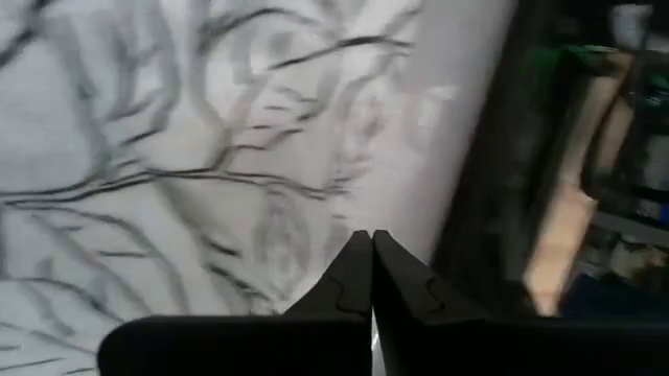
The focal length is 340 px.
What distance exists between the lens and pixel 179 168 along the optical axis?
9.6cm

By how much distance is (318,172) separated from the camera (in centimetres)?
12.1

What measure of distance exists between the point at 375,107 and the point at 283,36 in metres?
0.042

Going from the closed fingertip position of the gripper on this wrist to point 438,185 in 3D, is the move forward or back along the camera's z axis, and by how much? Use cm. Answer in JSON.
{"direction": "forward", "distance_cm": 4.5}

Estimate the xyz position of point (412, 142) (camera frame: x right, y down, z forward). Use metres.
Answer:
(0.031, -0.019, 0.138)

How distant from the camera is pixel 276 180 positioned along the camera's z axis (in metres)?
0.113

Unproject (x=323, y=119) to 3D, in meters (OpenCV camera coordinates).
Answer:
(-0.004, -0.024, 0.115)

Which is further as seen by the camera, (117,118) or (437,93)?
(437,93)

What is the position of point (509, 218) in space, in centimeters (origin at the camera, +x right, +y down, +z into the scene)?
(7.8, 1.3, 15.0)

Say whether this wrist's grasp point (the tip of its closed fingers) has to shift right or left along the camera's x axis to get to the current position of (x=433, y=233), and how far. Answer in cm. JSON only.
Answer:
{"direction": "right", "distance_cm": 3.6}

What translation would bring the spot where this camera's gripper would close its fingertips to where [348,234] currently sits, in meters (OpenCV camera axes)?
(-0.005, -0.001, 0.027)

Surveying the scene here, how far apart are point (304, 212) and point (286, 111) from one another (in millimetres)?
36

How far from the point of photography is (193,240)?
10.4cm

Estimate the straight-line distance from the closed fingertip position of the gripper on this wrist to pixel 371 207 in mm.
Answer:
31

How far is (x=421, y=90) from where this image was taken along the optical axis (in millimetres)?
132

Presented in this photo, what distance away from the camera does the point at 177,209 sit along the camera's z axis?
0.098 meters

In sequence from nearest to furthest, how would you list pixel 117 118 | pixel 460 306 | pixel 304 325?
1. pixel 304 325
2. pixel 460 306
3. pixel 117 118

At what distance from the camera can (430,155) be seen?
0.146 meters

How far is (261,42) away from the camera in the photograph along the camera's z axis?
0.320 feet

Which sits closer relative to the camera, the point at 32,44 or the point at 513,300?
the point at 32,44

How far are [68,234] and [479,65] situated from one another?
15.6 cm

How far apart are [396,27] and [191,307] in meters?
0.117

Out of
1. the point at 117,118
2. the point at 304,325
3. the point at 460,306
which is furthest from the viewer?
the point at 117,118

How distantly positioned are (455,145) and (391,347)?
102 millimetres

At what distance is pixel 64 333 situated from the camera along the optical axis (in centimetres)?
9.1

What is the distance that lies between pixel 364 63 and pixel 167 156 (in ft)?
0.229

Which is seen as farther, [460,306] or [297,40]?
[297,40]
